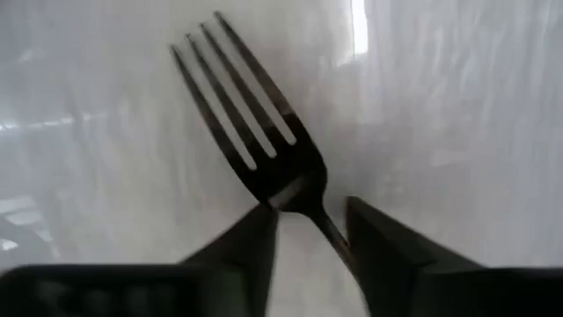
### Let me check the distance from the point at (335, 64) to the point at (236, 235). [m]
~0.056m

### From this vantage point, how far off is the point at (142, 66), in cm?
The point at (142, 66) sits about 8.5cm away.

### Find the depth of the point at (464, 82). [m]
Estimated at 0.092m.

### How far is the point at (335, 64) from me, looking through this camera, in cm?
The camera is 8.5cm from the point at (335, 64).

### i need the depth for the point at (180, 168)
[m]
Approximately 0.094m.

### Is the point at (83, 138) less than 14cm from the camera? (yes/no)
Yes

